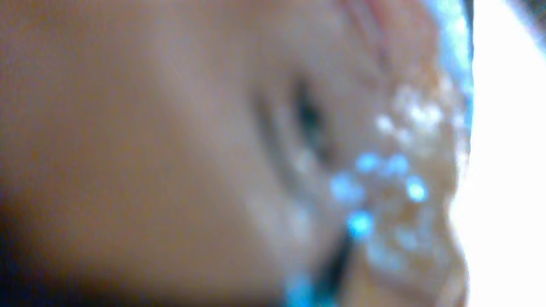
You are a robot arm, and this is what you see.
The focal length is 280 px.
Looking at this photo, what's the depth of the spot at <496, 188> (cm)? 45.9 cm
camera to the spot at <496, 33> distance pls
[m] 0.420 m
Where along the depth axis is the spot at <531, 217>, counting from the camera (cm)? 43.6 cm
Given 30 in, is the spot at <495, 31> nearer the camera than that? yes
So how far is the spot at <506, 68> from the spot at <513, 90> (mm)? 36 mm
